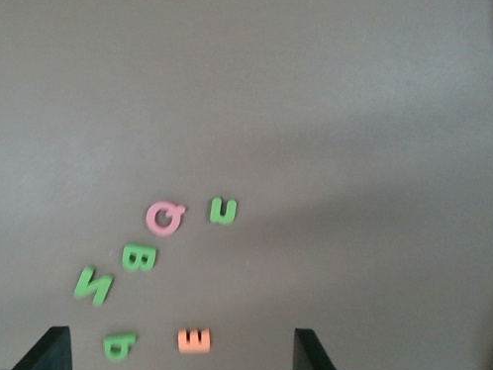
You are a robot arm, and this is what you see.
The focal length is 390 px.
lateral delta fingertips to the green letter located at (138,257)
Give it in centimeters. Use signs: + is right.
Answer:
-5.7
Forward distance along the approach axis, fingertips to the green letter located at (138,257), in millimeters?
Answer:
213
